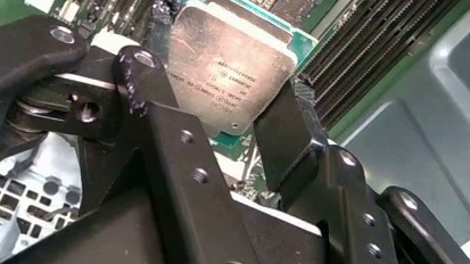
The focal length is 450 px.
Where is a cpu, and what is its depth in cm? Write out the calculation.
Location: (230, 54)
Edges: (170, 33), (276, 93)
Apparent size = sqrt((276 - 170)^2 + (93 - 33)^2) = 122 px
Actual size ≈ 3.8 cm
Depth = focal length * actual size / apparent size = 450 * 3.8 / 122 = 14.0 cm
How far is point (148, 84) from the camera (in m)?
0.108
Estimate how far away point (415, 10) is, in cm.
22.6
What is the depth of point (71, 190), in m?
0.322
